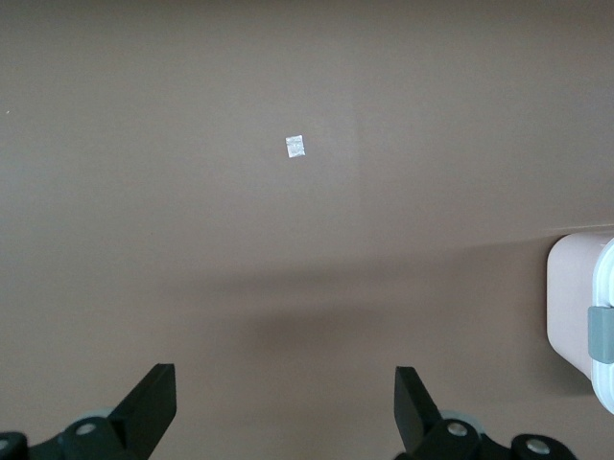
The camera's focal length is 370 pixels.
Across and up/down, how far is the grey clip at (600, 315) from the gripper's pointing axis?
Right: 34 cm, then down: 5 cm.
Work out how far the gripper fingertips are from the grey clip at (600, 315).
43 cm.
